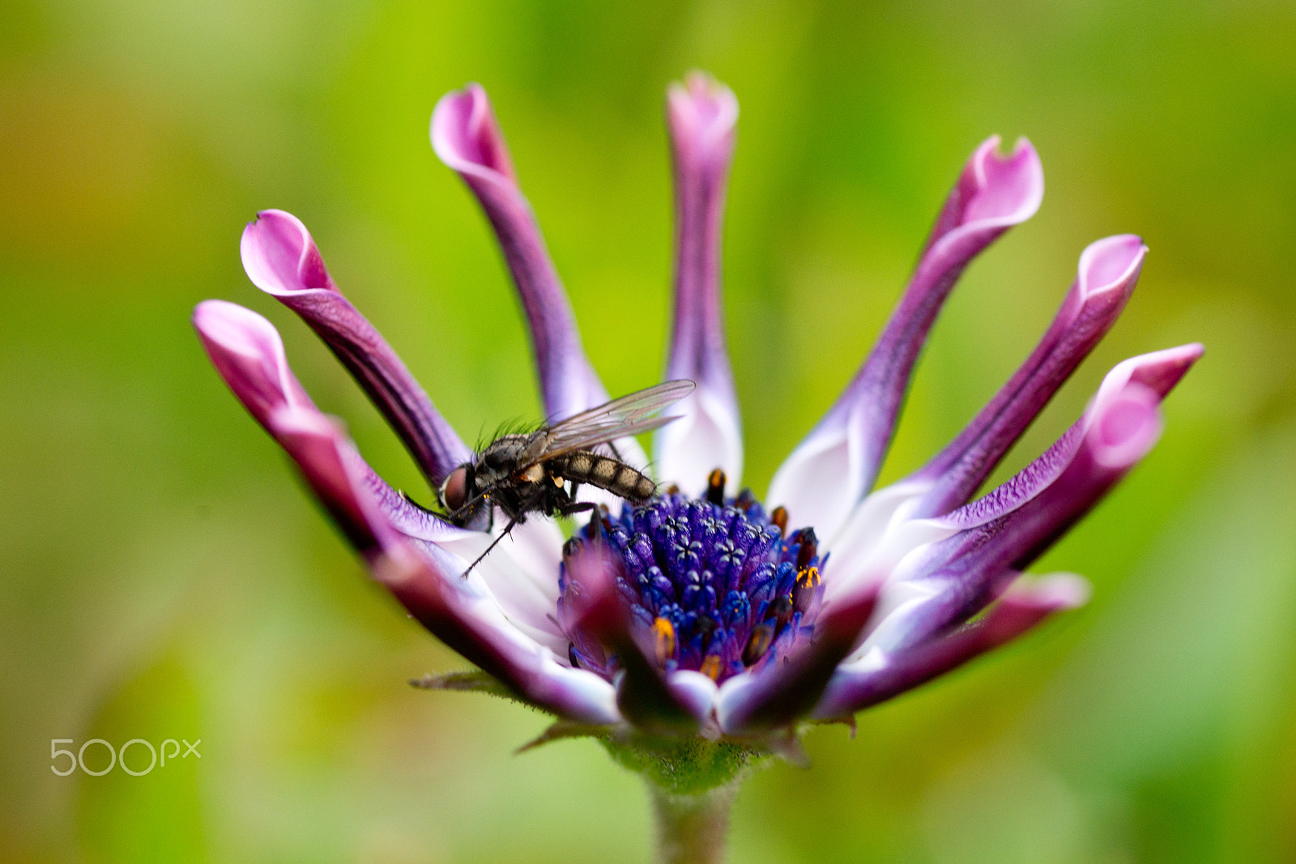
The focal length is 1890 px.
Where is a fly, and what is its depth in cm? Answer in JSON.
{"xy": [557, 464], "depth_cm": 7.3}
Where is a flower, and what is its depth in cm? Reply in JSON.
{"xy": [708, 542], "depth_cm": 7.2}
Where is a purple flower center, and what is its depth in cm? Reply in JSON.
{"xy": [701, 582], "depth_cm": 7.0}
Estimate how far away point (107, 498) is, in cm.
9.6
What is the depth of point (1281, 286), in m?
0.10
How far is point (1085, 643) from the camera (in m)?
0.08
